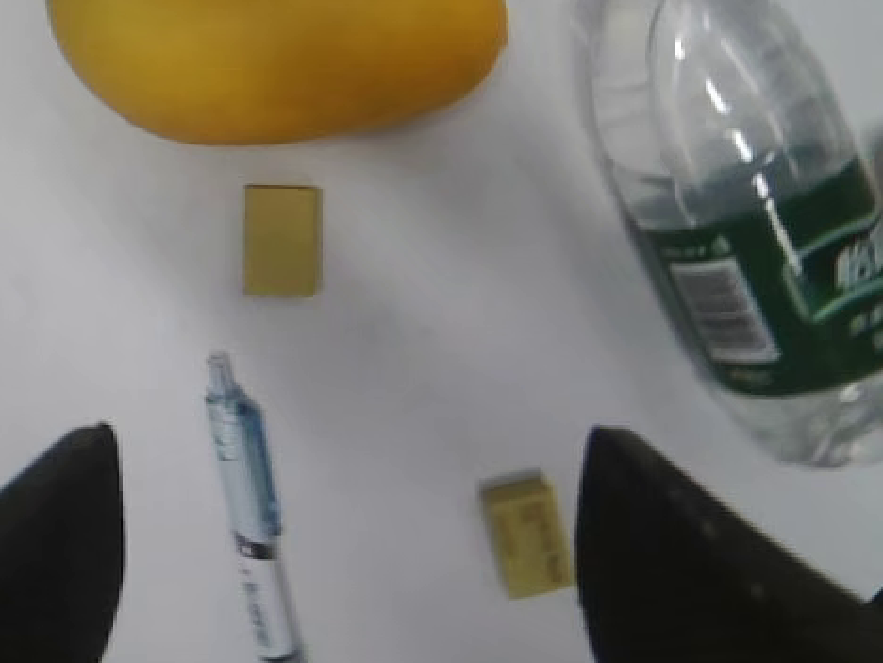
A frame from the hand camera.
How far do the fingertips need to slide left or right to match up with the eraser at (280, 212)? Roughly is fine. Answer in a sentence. The TCP must translate sideways to align with the eraser at (280, 212), by 2 cm left.
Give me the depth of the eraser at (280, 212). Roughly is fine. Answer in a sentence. Looking through the camera, the eraser at (280, 212) is about 27 cm away.
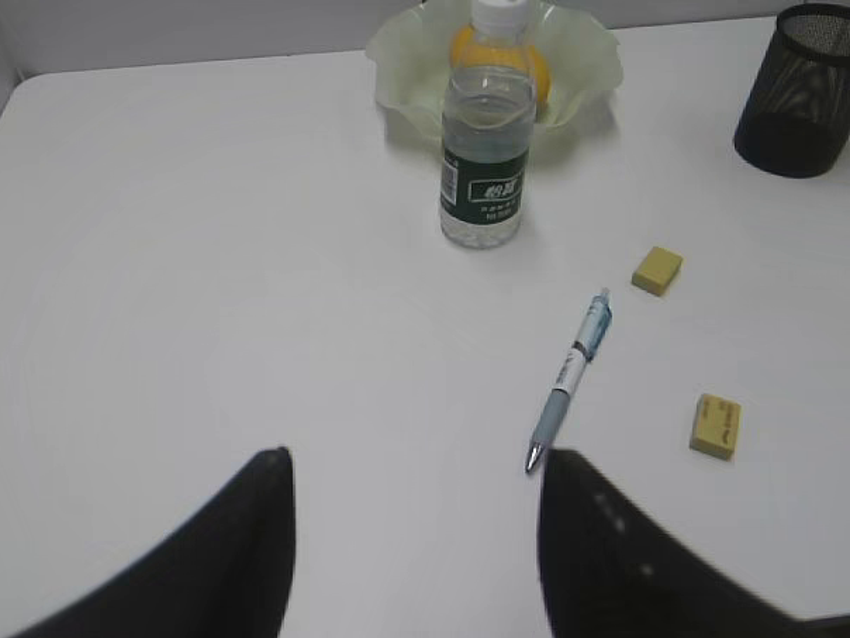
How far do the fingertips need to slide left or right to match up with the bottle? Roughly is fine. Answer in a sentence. The TCP must translate sideways to align with the bottle, by 5 cm right.
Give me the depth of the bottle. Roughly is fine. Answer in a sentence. Looking through the camera, the bottle is about 42 cm away.
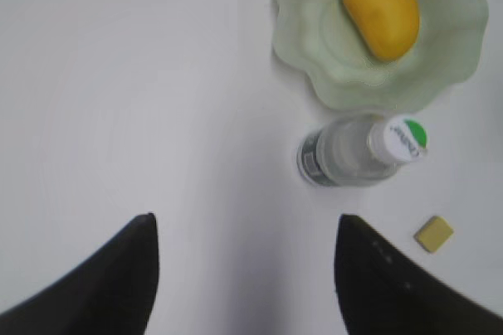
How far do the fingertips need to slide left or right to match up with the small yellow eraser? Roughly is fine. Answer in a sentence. The TCP must translate sideways to align with the small yellow eraser, by 19 cm right.
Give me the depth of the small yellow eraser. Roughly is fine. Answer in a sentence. Looking through the camera, the small yellow eraser is about 41 cm away.
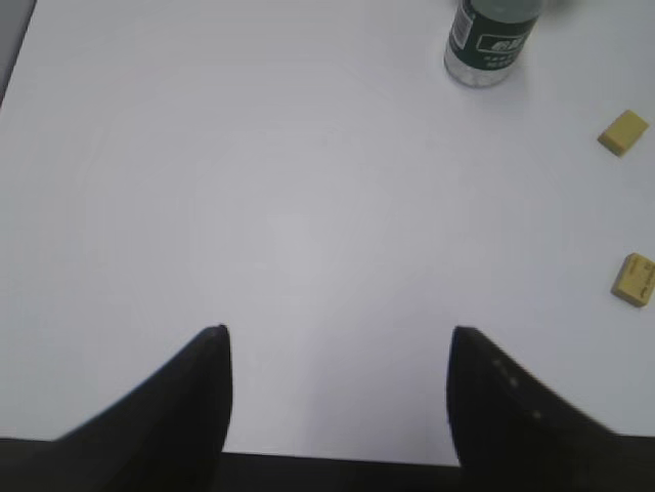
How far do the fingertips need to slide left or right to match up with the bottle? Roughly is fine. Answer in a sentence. The TCP must translate sideways to align with the bottle, by 11 cm right.
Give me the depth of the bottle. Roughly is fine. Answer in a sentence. Looking through the camera, the bottle is about 37 cm away.
